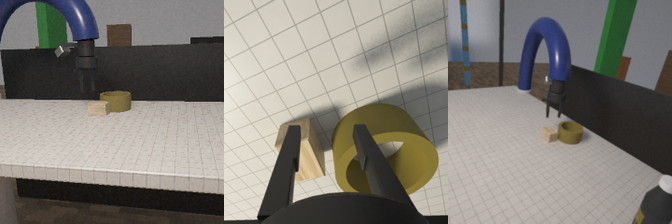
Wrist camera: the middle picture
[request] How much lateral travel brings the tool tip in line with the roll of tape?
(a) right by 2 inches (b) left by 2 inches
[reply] (a)
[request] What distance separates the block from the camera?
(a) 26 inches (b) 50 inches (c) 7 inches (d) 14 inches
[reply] (c)
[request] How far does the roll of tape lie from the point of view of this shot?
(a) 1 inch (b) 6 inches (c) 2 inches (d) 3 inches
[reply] (b)
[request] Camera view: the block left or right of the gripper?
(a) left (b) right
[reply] (a)
